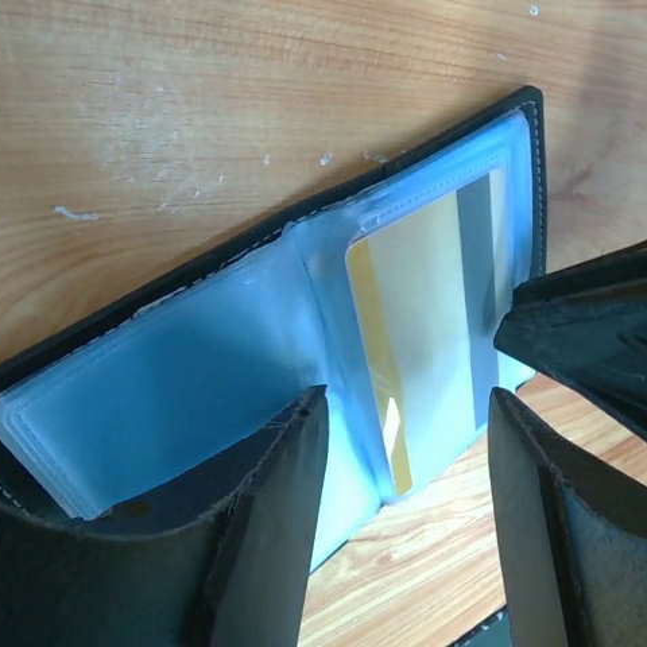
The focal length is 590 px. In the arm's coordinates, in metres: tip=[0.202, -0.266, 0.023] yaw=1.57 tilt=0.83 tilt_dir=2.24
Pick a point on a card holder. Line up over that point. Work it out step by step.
Card holder: at (351, 299)
Spot straight below the gripper: (387, 386)
Gap right in the picture: about -0.010 m
Gap up in the picture: about 0.027 m
Picture right, in the arm's axes = (cos(yaw), sin(yaw)) = (cos(1.57), sin(1.57)) = (0.001, 1.000)
Picture up, in the arm's axes = (-sin(yaw), cos(yaw)) = (-1.000, 0.001)
Move = gap right * picture right + gap up * picture up = -0.010 * (0.001, 1.000) + 0.027 * (-1.000, 0.001) = (-0.027, -0.010) m
Target = tip + move = (0.202, -0.266) + (-0.027, -0.010) = (0.175, -0.276) m
Length of the move = sqrt((-0.027)^2 + (-0.010)^2) = 0.029 m
Already lined up (within 0.02 m)? 0.029 >= 0.02, so no
